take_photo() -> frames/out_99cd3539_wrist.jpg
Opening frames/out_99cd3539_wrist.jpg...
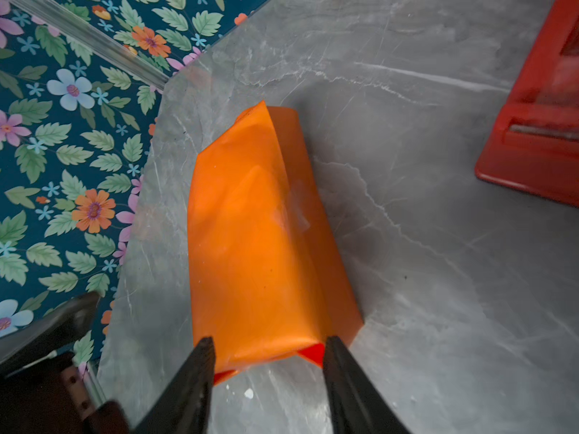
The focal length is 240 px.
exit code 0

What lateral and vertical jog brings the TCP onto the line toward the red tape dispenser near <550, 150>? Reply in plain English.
For the TCP to aim directly at the red tape dispenser near <550, 150>, the required in-plane correction is 127 millimeters right and 61 millimeters up.
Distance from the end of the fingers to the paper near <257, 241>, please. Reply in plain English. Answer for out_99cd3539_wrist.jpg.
The distance from the fingertips to the paper near <257, 241> is 97 millimeters.
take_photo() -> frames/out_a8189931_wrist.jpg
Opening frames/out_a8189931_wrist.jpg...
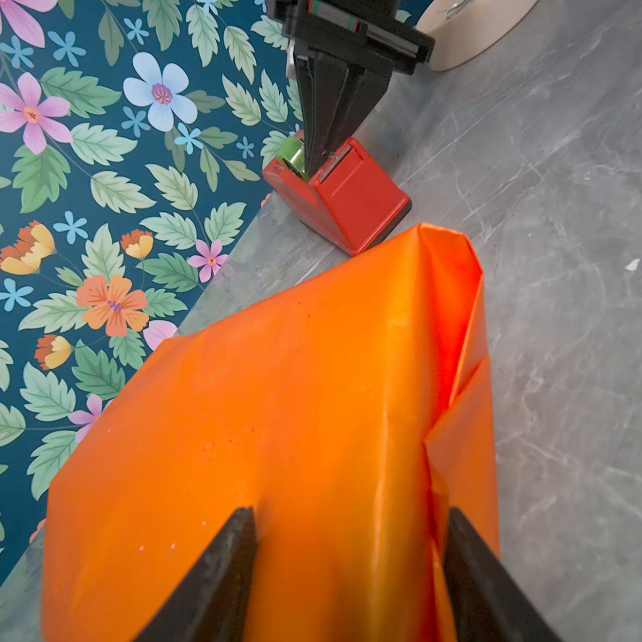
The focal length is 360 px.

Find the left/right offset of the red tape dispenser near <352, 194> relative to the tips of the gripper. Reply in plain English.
The left/right displacement of the red tape dispenser near <352, 194> relative to the tool tip is 5 millimeters right.
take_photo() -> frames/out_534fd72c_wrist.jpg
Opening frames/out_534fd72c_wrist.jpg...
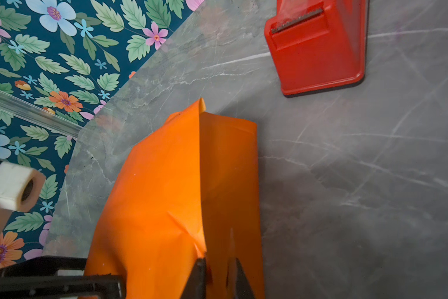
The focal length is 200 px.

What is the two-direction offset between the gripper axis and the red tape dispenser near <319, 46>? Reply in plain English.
To face the red tape dispenser near <319, 46> head-on, the hand should translate 70 millimeters right and 89 millimeters up.
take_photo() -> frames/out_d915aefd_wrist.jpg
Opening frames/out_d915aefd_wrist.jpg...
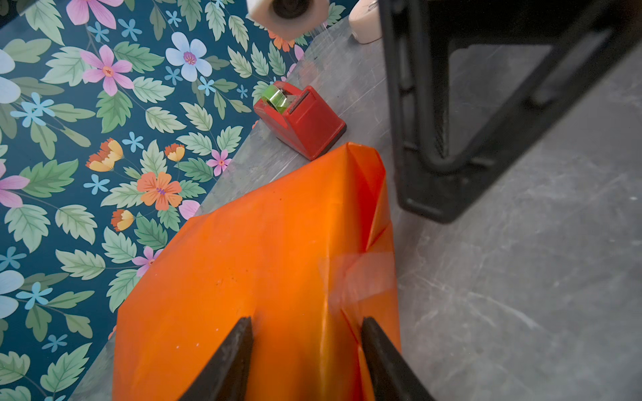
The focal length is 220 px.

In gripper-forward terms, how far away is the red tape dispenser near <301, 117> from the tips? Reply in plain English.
Along the tool axis, the red tape dispenser near <301, 117> sits beyond the tool tip by 207 millimeters.
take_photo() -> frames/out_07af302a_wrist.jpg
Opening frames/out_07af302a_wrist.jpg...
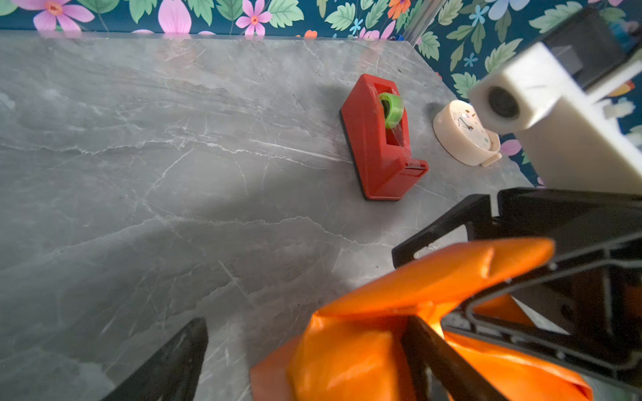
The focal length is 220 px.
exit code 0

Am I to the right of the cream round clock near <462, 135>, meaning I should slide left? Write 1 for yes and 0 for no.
0
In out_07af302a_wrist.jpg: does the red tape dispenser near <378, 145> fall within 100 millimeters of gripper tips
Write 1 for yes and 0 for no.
0
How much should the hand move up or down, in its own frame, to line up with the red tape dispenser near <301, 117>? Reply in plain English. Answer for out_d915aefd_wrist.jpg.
The tool-frame vertical offset from the gripper line to the red tape dispenser near <301, 117> comes out to 54 millimeters up.
